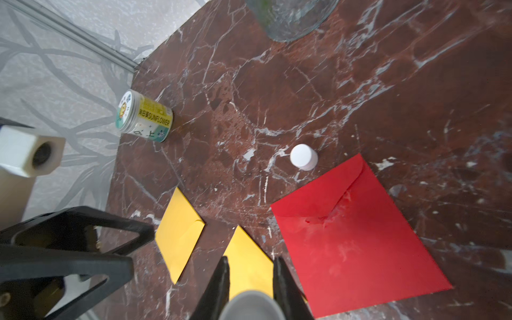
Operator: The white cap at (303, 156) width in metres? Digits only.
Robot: 0.030
